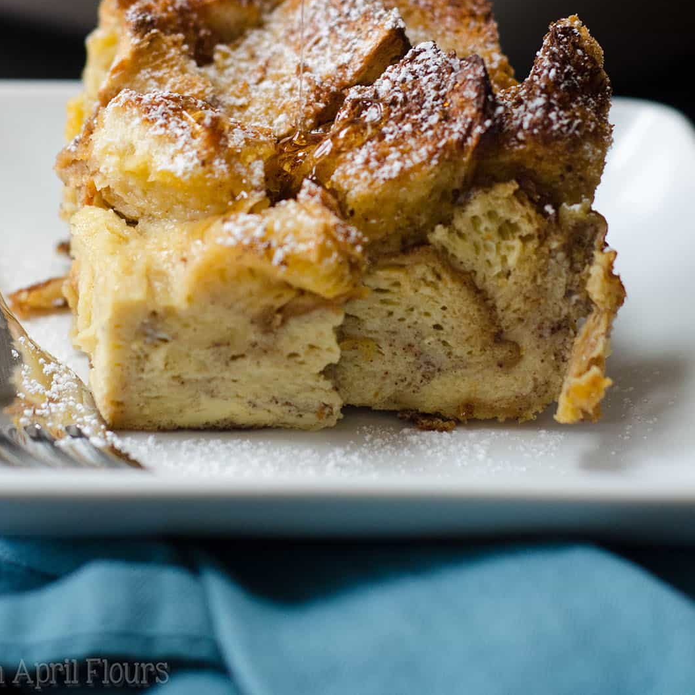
the custard soaked bread at (333, 199) observed depth ... 0.31 m
